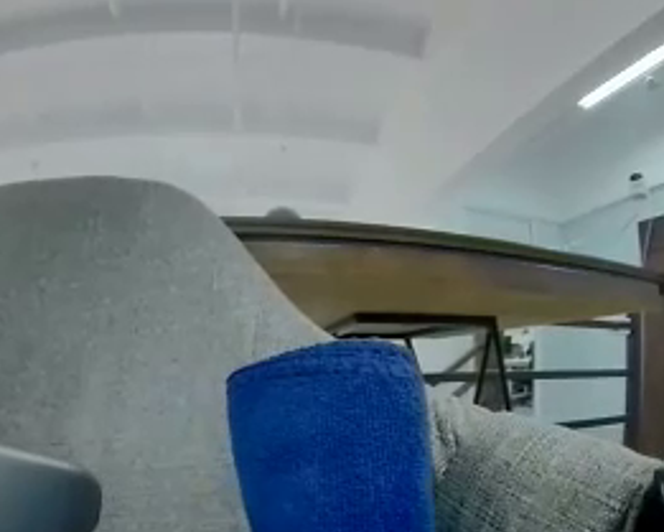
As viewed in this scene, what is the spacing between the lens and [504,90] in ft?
8.155

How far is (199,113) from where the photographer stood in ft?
14.329

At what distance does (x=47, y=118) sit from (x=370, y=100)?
3544 millimetres

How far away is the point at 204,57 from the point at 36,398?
4.240 meters

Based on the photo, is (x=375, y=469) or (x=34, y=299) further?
(x=34, y=299)

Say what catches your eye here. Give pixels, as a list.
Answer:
- table [431, 268]

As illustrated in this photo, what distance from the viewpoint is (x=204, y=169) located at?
5.157 m

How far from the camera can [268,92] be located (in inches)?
164.79

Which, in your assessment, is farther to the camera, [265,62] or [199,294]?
[265,62]

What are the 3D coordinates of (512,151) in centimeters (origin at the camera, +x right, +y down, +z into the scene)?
(128.6, -89.2, 275.9)

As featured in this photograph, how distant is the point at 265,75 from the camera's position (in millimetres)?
3970

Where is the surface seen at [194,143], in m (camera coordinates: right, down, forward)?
(-1.638, -1.524, 4.751)

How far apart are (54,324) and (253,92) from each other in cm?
443.8

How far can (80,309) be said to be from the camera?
8.15 inches

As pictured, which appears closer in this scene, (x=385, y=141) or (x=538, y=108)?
(x=538, y=108)

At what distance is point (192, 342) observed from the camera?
0.643 ft

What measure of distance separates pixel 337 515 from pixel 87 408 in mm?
172

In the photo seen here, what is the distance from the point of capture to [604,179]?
367.9cm
